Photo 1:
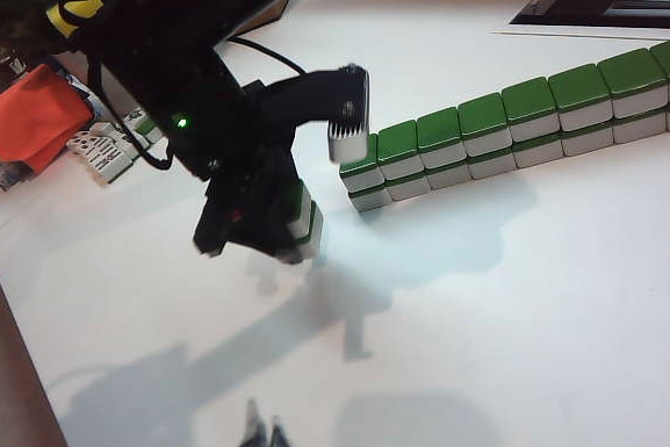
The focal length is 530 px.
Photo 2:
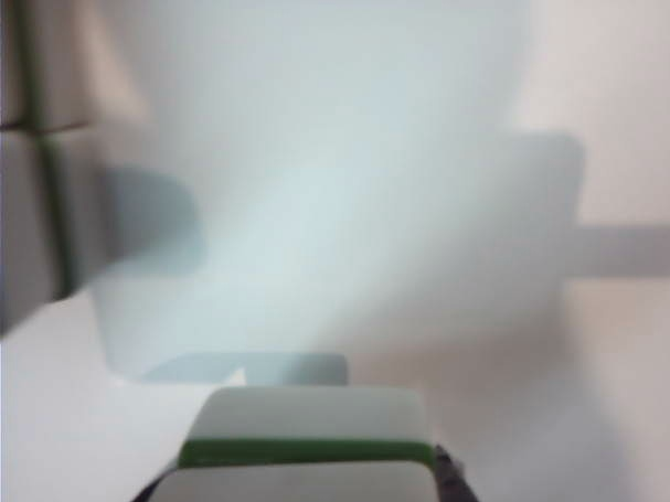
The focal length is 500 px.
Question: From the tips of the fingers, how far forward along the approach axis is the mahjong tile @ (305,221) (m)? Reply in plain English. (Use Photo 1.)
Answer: The approach depth from the fingertips to the mahjong tile @ (305,221) is about 0.251 metres.

